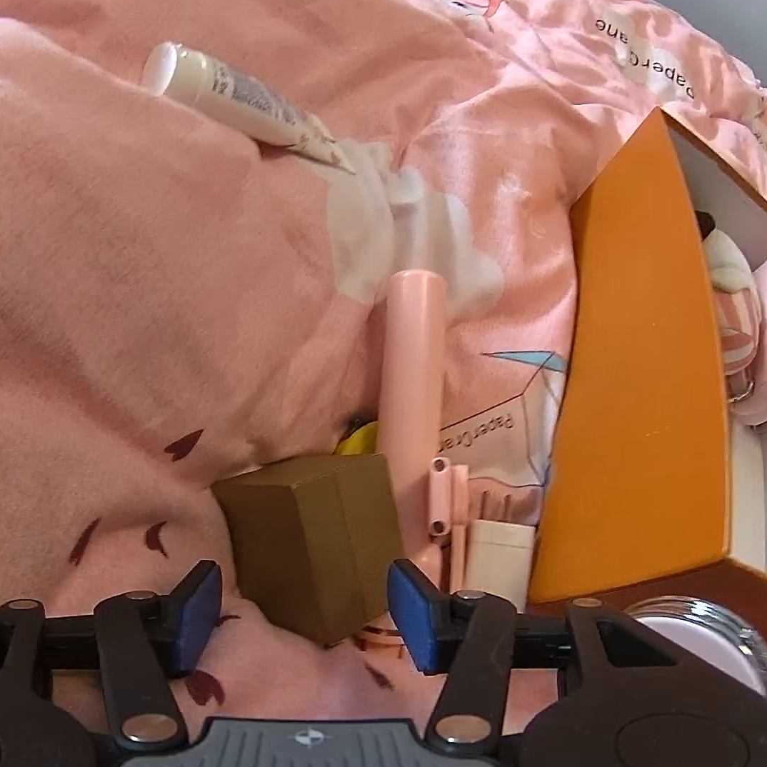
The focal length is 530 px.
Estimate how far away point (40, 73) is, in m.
0.123
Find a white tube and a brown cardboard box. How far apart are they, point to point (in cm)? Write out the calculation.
White tube: at (234, 98), depth ≈ 19.5 cm
Brown cardboard box: at (312, 541), depth ≈ 17.4 cm
Offset across the image ≈ 18.6 cm
Depth offset = 19.5 - 17.4 = 2.1 cm
Distance = √(offset across the image² + depth offset²) = √(18.6² + 2.1²) = 18.7 cm
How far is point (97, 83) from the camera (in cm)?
14.1
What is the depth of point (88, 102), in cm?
13.6
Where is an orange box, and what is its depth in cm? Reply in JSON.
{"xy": [640, 398], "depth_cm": 19.3}
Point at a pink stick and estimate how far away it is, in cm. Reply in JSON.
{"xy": [408, 370], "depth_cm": 22.7}
